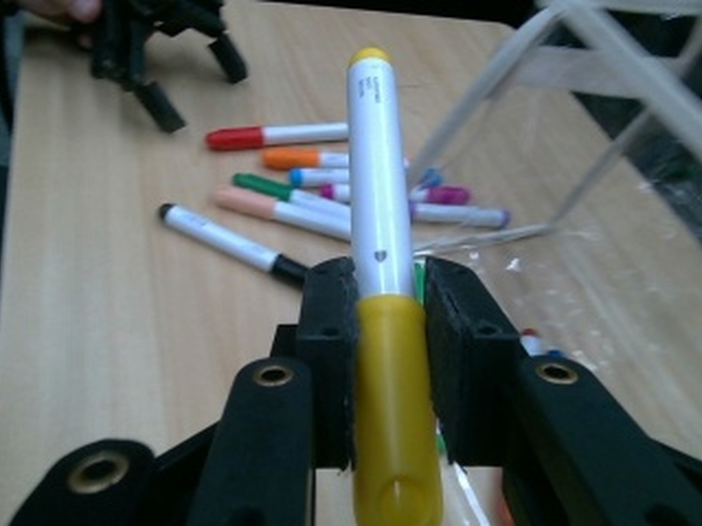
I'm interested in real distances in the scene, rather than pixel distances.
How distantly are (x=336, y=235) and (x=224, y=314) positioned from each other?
10.4 cm

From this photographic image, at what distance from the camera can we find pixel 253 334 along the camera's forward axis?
304mm

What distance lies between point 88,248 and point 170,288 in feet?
0.198

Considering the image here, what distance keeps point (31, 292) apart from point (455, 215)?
1.017ft

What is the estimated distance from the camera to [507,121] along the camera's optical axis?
531mm

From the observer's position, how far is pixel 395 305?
0.103 meters

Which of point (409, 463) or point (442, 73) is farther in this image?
point (442, 73)

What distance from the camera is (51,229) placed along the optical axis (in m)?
0.313

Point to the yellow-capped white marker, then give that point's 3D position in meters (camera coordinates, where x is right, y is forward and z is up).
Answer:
[378, 272], at (0.007, 0.114, -0.002)

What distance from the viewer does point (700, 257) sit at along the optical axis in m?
0.470

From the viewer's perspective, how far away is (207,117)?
41.4 centimetres

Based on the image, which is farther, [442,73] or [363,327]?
[442,73]

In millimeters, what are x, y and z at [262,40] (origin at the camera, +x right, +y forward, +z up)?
(-95, 509, 239)

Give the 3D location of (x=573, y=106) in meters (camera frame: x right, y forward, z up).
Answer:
(0.276, 0.590, 0.194)

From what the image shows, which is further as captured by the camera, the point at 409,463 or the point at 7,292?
the point at 7,292

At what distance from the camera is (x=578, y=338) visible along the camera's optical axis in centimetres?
36.9

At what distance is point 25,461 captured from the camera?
0.234m

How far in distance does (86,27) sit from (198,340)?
309 millimetres
